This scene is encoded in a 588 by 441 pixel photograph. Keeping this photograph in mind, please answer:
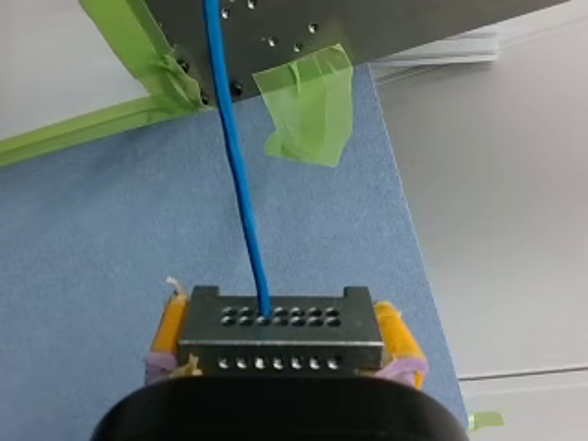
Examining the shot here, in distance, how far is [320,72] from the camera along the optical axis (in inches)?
15.86

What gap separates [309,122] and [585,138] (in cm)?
36.6

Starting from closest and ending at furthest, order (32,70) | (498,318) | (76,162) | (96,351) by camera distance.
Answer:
(32,70), (76,162), (96,351), (498,318)

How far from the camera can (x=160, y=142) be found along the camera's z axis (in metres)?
0.564

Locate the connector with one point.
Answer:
(282, 329)

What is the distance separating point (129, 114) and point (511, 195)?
16.66 inches

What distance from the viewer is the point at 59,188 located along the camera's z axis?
579 millimetres

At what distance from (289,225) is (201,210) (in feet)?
0.316

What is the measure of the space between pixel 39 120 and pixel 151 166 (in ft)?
0.427

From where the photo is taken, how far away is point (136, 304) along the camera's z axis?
62.9cm

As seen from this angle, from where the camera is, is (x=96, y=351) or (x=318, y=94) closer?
(x=318, y=94)

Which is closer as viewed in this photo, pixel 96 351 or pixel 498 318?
pixel 96 351

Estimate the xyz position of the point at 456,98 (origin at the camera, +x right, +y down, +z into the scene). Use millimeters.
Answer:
(170, -128, 592)

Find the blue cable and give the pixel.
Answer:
(237, 175)

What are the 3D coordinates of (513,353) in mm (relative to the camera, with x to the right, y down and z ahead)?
(285, 173, 727)

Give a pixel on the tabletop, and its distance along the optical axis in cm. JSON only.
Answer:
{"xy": [351, 201], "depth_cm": 58.6}

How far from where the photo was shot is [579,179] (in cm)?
63.2

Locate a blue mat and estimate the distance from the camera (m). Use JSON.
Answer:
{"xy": [68, 267], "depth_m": 0.615}

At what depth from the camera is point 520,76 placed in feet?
1.925

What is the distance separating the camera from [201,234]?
0.600 meters

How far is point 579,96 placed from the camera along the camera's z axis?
596mm
